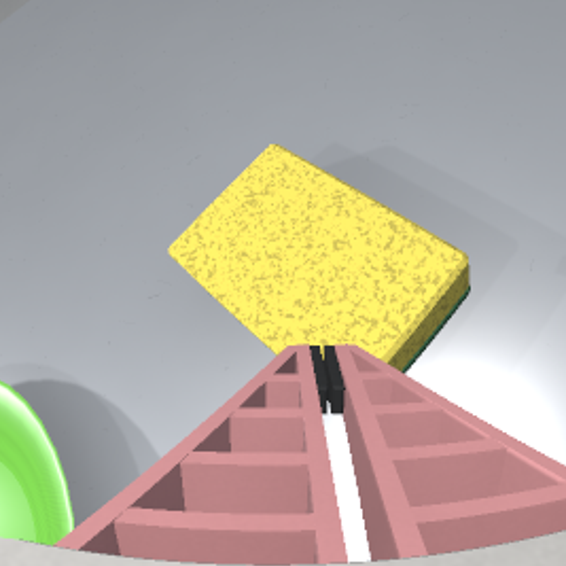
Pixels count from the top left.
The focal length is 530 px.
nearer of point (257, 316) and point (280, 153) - Point (257, 316).
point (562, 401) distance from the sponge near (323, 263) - 10.3cm.
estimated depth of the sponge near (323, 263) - 19.6cm.
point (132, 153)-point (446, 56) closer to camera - Point (446, 56).
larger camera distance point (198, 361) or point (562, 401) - Point (198, 361).
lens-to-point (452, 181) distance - 22.5cm.
